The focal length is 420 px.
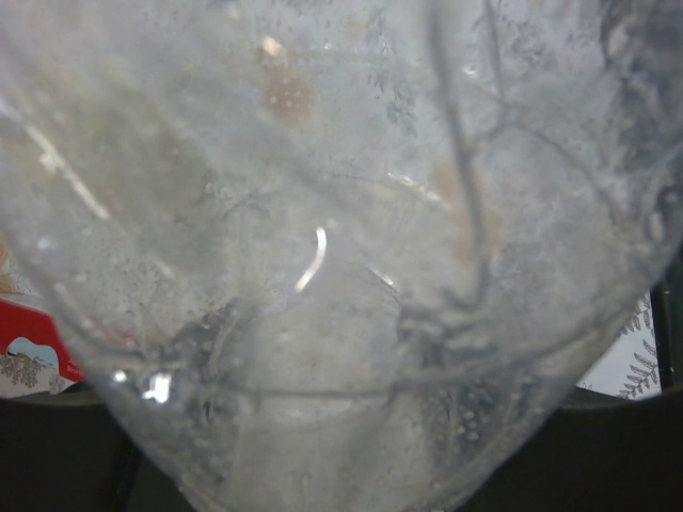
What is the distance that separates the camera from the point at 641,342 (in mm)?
263

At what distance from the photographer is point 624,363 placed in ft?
0.87

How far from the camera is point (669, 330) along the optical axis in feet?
0.86

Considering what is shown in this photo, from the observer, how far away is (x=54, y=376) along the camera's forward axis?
1.183 feet

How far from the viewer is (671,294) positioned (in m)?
0.26
